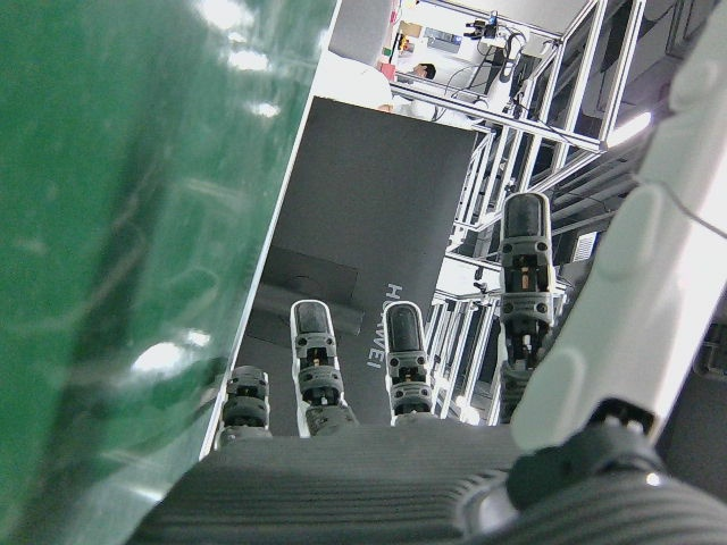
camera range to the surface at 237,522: 3.0 in
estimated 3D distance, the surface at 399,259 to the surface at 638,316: 23.7 in
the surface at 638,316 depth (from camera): 2.7 in
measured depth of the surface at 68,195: 2.8 in
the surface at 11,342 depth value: 2.7 in
